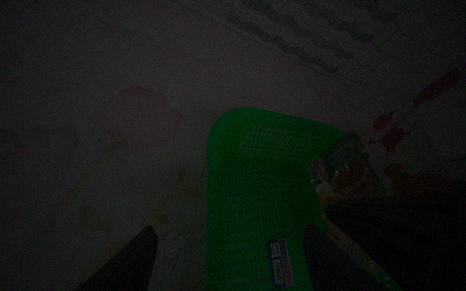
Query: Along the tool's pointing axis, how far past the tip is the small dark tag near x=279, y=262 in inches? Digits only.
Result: 2.9
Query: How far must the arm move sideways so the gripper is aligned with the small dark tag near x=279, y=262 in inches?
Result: 2.8 right
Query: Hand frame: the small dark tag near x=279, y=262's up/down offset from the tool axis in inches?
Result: 6.4 down
